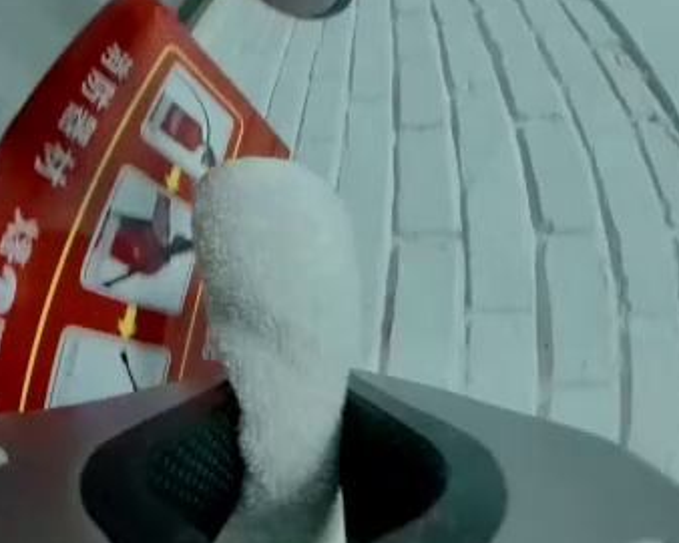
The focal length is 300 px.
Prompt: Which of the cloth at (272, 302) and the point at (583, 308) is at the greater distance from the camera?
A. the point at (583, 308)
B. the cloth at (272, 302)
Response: A

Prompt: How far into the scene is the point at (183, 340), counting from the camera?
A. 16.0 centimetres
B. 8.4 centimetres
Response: A

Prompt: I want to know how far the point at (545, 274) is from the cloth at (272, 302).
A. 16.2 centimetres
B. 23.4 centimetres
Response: B

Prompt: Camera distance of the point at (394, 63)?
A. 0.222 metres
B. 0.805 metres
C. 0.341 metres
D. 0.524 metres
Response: C

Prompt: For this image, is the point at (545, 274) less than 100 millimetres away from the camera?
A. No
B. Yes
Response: A

